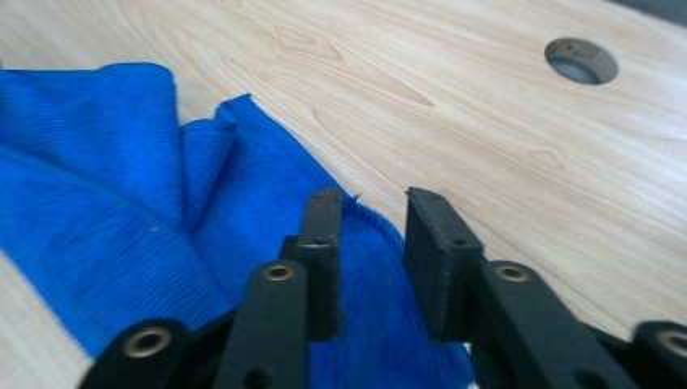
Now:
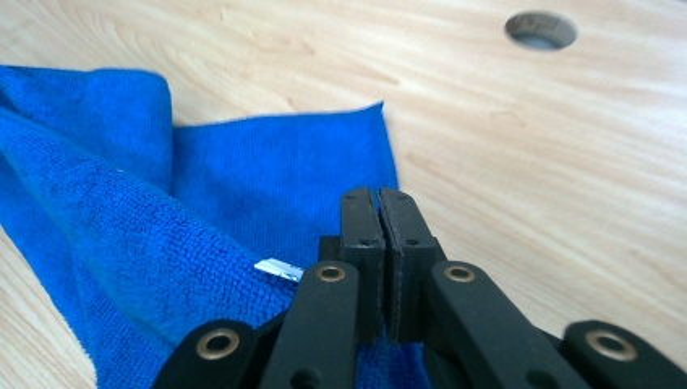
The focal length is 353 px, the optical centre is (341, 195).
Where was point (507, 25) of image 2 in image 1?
[547, 49]
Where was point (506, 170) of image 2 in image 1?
[544, 219]
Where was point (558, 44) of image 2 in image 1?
[597, 76]
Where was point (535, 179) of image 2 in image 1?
[574, 231]
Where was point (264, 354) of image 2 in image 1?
on the gripper
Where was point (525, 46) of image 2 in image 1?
[566, 76]
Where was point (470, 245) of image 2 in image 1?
hidden
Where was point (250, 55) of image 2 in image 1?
[271, 53]
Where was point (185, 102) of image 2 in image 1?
[197, 101]
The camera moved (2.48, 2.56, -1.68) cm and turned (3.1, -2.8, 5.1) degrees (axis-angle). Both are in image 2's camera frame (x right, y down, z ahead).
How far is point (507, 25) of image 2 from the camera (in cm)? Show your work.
In image 1: (547, 49)
Lens distortion: small
With the camera's turn undone = (547, 49) rotated by (-3.1, 2.8, -5.1) degrees = (553, 49)
Parallax in x = 553 − 507 = 46 px
Pixels from centre = 553 − 341 = 212 px
Depth = (focal length × move right − pixels from centre × move ahead) / parallax = (353 × 2.48 − 212 × (-1.68)) / 46 = (875.44 − (-356.16)) / 46 = 1231.6 / 46 = 26.8 cm
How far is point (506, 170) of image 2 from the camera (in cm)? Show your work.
In image 1: (544, 219)
Lens distortion: small
With the camera's turn undone = (544, 219) rotated by (-3.1, 2.8, -5.1) degrees = (571, 220)
Parallax in x = 571 − 506 = 65 px
Pixels from centre = 571 − 341 = 230 px
Depth = (focal length × move right − pixels from centre × move ahead) / parallax = (353 × 2.48 − 230 × (-1.68)) / 65 = (875.44 − (-386.4)) / 65 = 1261.84 / 65 = 19.4 cm
